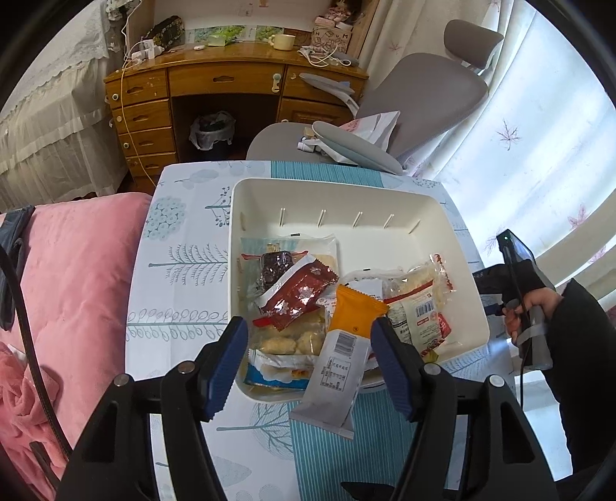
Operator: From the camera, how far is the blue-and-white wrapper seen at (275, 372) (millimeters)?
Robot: 192
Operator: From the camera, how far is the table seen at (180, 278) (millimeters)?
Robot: 283
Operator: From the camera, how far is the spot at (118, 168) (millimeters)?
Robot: 948
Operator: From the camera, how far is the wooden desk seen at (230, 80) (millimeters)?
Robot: 715
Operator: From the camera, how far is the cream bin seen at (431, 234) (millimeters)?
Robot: 364
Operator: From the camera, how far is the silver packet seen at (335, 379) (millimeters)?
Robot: 164
